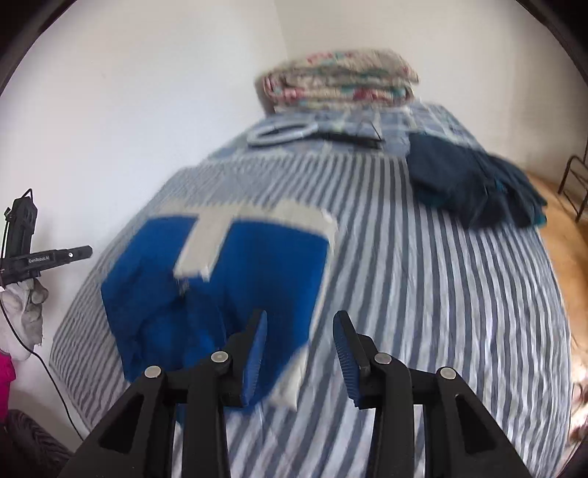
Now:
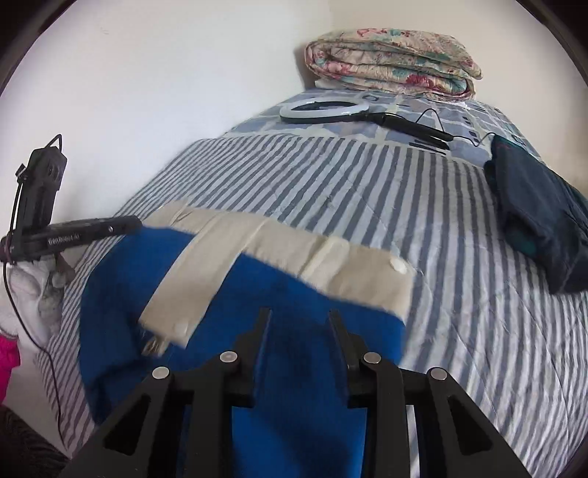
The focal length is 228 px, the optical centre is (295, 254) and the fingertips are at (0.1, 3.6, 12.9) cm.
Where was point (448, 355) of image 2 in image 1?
[371, 270]
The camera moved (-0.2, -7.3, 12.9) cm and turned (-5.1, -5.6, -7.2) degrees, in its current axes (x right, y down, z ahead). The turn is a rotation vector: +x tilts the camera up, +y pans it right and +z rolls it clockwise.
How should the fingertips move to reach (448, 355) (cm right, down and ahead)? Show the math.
Match in image 1: (371, 270)
Lens distortion: too large to triangulate
Depth by eye ≈ 14.3 cm
Right of the camera ≈ 12.6 cm
Down from the camera ≈ 8.4 cm
From the fingertips = (right, down, depth) − fingertips = (12.6, 8.4, 14.3) − (0.1, 3.6, 12.9) = (12.5, 4.8, 1.4) cm
Between the fingers? no
